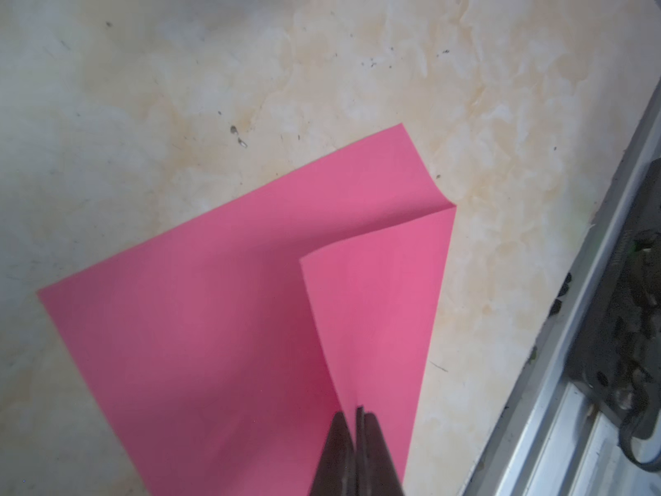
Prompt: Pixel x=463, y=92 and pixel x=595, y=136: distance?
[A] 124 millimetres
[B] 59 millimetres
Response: [A]

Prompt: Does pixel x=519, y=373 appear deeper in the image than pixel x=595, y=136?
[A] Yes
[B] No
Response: [B]

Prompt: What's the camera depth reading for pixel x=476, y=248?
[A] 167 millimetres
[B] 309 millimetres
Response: [A]

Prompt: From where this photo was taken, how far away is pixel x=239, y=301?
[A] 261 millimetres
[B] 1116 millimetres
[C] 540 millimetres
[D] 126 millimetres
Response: [D]

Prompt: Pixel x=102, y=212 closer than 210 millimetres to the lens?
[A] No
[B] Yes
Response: [B]

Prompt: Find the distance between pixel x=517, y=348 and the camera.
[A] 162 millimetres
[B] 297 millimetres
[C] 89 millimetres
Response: [A]

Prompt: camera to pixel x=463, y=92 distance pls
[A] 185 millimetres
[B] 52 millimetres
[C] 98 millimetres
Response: [A]

